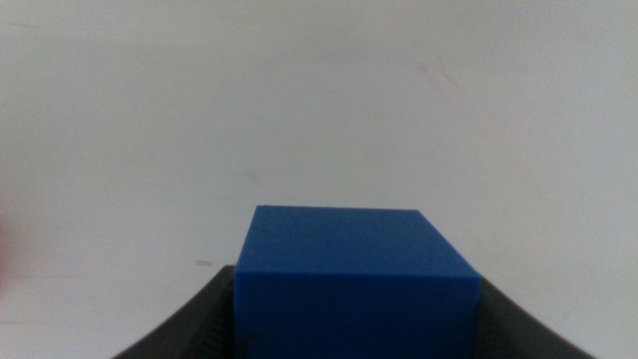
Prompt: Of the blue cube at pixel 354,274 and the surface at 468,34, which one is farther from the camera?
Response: the surface at 468,34

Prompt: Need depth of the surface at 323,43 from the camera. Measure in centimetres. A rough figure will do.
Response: 29 centimetres

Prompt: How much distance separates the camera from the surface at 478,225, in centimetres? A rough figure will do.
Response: 31 centimetres

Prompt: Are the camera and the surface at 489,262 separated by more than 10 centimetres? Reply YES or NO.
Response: YES

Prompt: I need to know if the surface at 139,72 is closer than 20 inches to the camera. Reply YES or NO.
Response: YES

